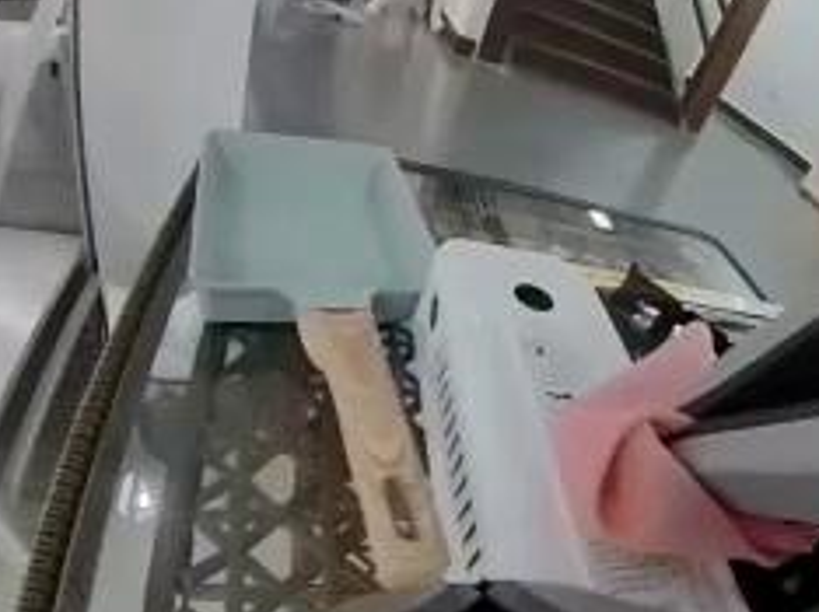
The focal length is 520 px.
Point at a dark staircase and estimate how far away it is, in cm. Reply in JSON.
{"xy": [572, 12], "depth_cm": 286.5}
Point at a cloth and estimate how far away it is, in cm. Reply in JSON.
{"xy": [635, 498], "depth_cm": 16.3}
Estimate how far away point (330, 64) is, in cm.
207.4
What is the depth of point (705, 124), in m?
3.019
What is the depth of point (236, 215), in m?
0.386
